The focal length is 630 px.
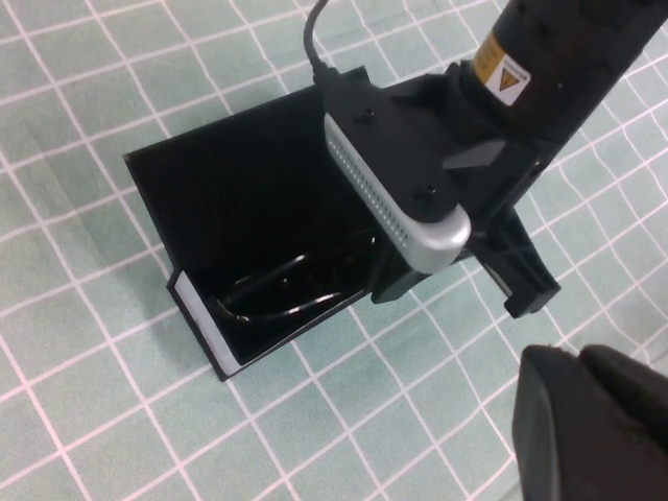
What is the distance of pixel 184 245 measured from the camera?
35.2cm

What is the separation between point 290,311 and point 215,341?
0.045 m

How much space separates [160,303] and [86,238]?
0.189ft

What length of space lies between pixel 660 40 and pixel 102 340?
0.578 meters

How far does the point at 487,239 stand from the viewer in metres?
0.284

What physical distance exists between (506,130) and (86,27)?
30.5cm

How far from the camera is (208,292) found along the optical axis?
1.155 ft

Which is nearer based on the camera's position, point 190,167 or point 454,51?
point 190,167

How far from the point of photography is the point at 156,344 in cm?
36.9

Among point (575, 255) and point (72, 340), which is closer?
point (72, 340)

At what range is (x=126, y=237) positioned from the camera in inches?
15.14

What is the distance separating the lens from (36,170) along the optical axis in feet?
1.233

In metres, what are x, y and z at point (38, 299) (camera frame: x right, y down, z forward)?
(-0.162, 0.022, 0.352)

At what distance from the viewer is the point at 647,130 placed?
0.570 metres

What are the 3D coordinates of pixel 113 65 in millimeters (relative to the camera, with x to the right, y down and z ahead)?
(-142, -128, 417)

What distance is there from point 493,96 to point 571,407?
186 mm

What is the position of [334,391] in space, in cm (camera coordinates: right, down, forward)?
(0.3, 8.4, 40.2)

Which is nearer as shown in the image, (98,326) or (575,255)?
(98,326)

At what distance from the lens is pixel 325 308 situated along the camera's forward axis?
14.39 inches

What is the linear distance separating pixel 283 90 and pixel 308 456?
25.3 cm

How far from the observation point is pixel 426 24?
0.519m
